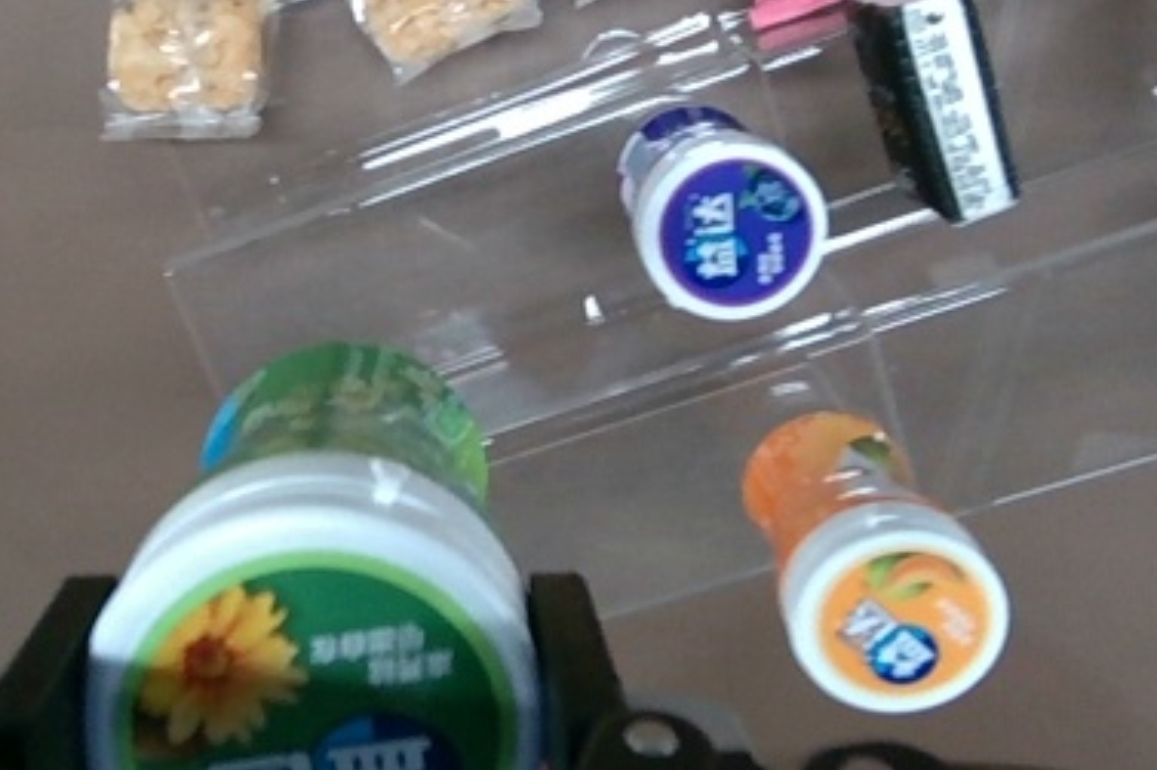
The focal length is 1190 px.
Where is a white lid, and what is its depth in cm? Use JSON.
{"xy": [940, 658], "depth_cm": 31.0}
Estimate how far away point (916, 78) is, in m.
0.36
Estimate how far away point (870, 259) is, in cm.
50.9
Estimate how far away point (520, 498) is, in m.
0.42
